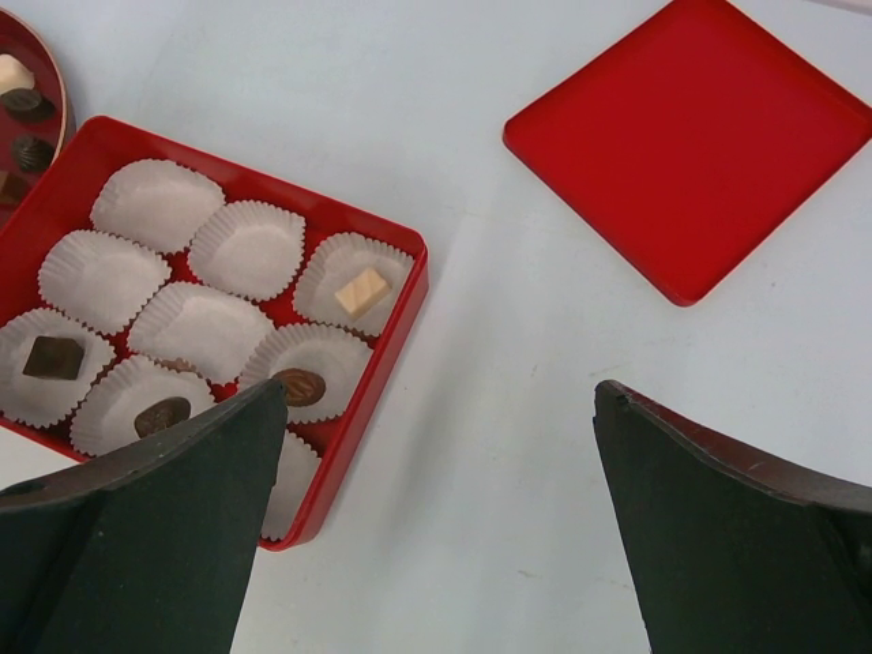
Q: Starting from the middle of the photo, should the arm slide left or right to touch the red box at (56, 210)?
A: left
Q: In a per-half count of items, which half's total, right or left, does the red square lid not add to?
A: left
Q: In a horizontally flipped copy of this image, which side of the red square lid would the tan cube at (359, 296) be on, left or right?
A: right
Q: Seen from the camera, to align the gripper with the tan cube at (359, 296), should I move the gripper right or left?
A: left
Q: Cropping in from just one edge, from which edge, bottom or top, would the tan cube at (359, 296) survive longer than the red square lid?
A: top
